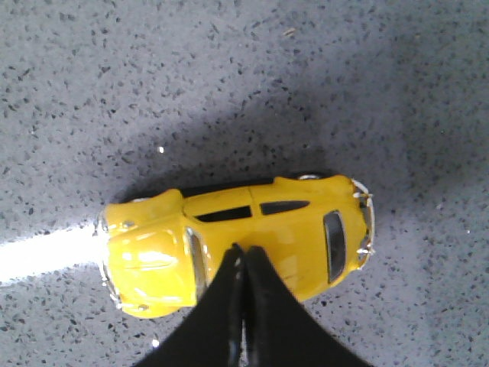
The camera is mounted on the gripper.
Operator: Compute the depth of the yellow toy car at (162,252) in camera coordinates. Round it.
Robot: Roughly 13 centimetres
